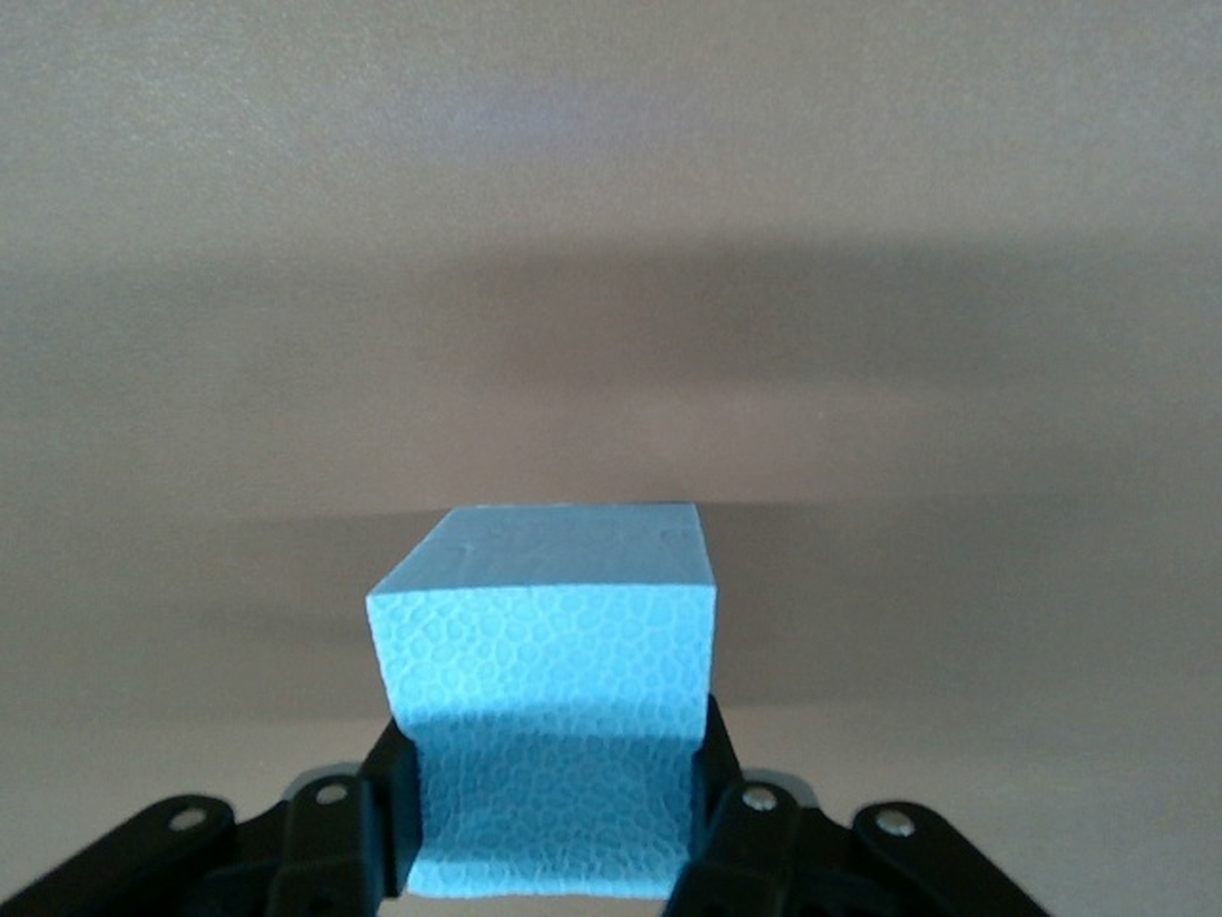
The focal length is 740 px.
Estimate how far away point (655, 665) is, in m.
0.132
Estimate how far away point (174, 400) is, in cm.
17.2
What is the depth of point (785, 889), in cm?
9.1
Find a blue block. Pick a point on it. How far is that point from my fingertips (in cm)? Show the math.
Where the fingertips would meet: at (567, 730), depth ≈ 16.4 cm
Blue block: at (545, 631), depth ≈ 13.2 cm
Forward = object depth − fingertip depth = 13.2 − 16.4 = -3.2 cm
Right of the fingertips ≈ -0.2 cm
Down from the fingertips ≈ -3.0 cm
Total distance = √(forward² + right² + down²) = √((-3.2)² + (-0.2)² + (-3.0)²) = 4.4 cm
